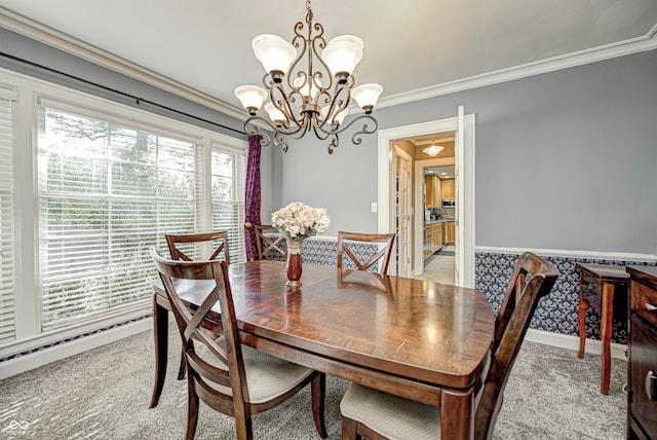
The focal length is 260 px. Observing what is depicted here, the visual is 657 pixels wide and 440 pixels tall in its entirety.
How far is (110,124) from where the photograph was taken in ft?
7.97

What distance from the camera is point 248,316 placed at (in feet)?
3.63

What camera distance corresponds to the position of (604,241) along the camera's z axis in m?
2.28

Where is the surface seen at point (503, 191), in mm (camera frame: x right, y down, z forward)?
(1744, -281, 2639)

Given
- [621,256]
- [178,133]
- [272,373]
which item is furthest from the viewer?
[178,133]

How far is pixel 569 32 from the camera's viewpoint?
2027 mm

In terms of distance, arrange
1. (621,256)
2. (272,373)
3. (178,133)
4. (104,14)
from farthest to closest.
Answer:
(178,133) → (621,256) → (104,14) → (272,373)

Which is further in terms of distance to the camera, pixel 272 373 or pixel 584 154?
pixel 584 154

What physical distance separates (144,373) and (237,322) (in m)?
1.51

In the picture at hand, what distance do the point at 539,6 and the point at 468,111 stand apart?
108 centimetres

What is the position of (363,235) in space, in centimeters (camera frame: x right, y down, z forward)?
(29, 13, 215)

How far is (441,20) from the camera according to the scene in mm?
1871

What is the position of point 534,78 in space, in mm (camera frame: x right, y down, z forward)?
(1950, -1338, 2510)

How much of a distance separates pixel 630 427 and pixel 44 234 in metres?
3.83

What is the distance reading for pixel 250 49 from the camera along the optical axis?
226cm

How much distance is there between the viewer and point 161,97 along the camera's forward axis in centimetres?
278

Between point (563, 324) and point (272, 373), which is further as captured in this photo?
point (563, 324)

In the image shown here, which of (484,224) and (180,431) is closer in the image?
(180,431)

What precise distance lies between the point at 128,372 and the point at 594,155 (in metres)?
4.17

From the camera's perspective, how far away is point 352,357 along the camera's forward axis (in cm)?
82

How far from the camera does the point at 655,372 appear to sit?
1.04 metres

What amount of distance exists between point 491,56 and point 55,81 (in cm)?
361

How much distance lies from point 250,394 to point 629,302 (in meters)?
1.81
